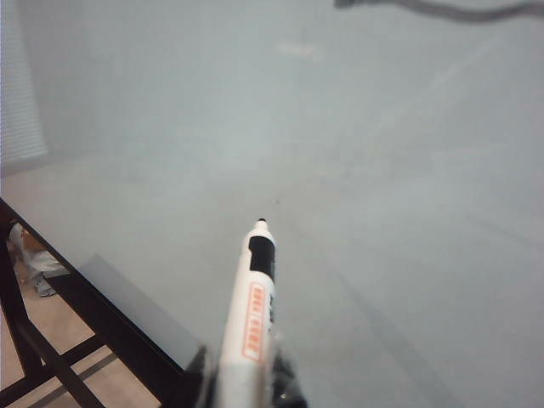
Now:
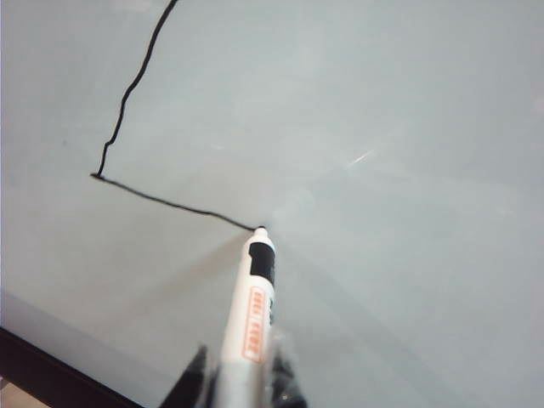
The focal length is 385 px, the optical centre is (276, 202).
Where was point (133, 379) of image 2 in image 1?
out of view
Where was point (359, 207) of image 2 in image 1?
out of view
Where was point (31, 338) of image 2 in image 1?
[172, 348]
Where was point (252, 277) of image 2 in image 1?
moved
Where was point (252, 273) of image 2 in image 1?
moved
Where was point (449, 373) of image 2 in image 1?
out of view
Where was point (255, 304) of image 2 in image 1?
moved
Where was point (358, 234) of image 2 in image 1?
out of view
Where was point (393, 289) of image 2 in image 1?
out of view
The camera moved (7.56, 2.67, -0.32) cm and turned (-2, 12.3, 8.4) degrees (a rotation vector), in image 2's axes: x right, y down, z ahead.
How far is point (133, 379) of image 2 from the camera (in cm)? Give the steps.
Same point in image 1: out of view, so can't triangulate
Depth by eye ≈ 34.6 cm
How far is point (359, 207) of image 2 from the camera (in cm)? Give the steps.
Same point in image 1: out of view, so can't triangulate
Depth by eye ≈ 17.2 cm
